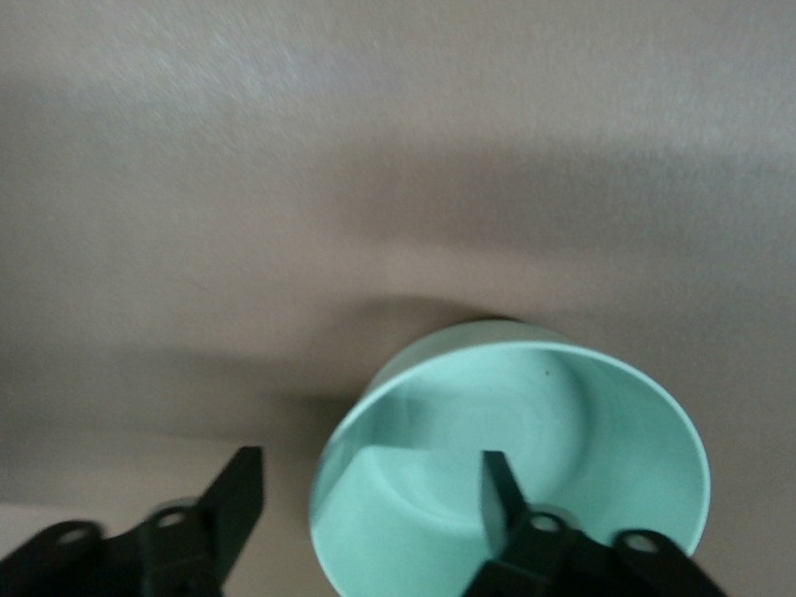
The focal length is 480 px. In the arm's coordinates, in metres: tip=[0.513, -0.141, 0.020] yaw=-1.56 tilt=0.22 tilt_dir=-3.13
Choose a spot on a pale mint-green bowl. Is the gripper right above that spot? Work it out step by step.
Pale mint-green bowl: at (598, 442)
Going straight down, the gripper lands at: (374, 449)
Offset right in the image: about 0.085 m
Offset up in the image: about 0.002 m
Image right, in the arm's axes = (cos(yaw), sin(yaw)) = (cos(-1.56), sin(-1.56)) = (0.011, -1.000)
Image up, in the arm's axes = (-sin(yaw), cos(yaw)) = (1.000, 0.011)
Move = offset right * image right + offset up * image up = 0.085 * (0.011, -1.000) + 0.002 * (1.000, 0.011) = (0.003, -0.085) m
Goal = tip + move = (0.513, -0.141) + (0.003, -0.085) = (0.516, -0.226) m
Length of the move = sqrt(0.003^2 + (-0.085)^2) = 0.085 m
Lined up (within 0.02 m)? 0.085 >= 0.02, so no
